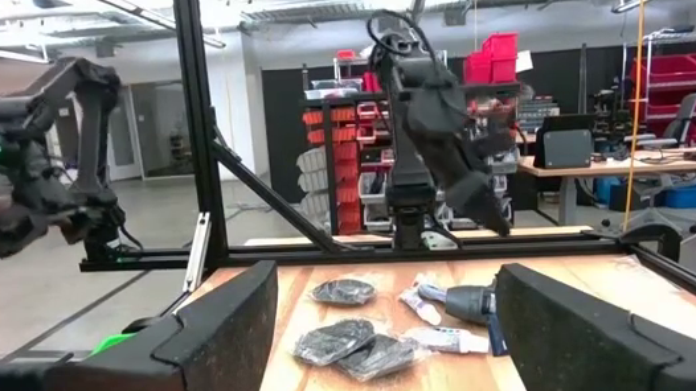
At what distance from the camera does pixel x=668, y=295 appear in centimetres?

55.7 cm

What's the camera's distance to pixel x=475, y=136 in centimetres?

53.6 cm

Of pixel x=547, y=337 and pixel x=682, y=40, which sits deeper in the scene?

Pixel x=682, y=40

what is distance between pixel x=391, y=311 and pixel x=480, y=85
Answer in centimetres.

192.8 cm

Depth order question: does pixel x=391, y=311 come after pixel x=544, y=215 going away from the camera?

No

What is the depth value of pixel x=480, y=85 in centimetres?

223.7 cm

